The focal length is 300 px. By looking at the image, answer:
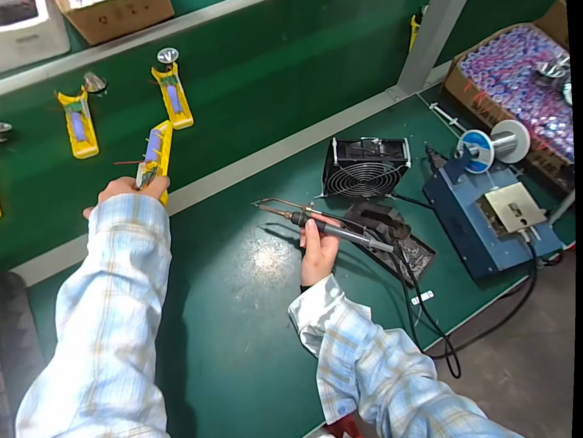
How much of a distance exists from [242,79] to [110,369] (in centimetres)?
59.7

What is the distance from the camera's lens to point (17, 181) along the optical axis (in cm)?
59.6

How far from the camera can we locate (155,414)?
0.998ft

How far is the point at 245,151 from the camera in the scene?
62.0cm

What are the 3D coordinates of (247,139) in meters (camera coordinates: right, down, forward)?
(-0.092, -0.166, 0.623)

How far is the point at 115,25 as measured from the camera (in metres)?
0.681

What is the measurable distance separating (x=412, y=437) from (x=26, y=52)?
0.988 meters

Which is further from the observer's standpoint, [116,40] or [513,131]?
[116,40]

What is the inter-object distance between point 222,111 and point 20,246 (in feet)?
1.502

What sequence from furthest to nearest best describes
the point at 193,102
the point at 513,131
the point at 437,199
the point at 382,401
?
1. the point at 193,102
2. the point at 437,199
3. the point at 513,131
4. the point at 382,401

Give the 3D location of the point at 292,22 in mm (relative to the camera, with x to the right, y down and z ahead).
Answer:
(2, -483, 736)

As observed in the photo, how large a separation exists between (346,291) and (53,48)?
32.34 inches

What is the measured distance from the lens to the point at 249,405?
43.1 centimetres

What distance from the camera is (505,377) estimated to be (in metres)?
1.258

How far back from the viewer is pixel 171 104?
0.607 m

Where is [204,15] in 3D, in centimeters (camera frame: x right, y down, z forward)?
(-21.3, -50.0, 73.7)

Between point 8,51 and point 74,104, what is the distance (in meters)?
0.214

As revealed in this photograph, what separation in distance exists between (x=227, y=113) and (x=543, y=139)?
590mm

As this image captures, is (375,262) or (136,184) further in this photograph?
(375,262)

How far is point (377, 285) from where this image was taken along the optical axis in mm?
491

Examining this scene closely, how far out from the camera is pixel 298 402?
42.7cm

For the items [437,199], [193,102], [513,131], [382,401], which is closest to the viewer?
[382,401]

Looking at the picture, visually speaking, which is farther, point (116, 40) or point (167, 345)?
point (116, 40)
